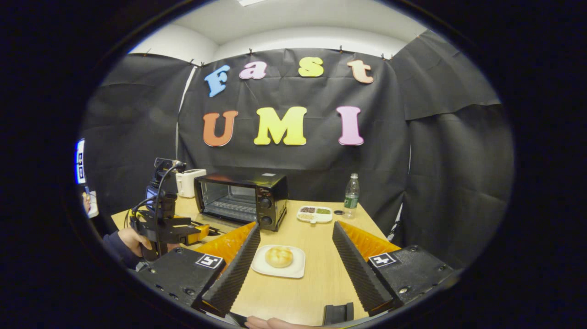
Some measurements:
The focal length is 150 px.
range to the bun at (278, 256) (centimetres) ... 29.1
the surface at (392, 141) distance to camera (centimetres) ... 82.1
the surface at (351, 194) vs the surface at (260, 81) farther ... surface at (260, 81)
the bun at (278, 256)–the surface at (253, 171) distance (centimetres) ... 75.4
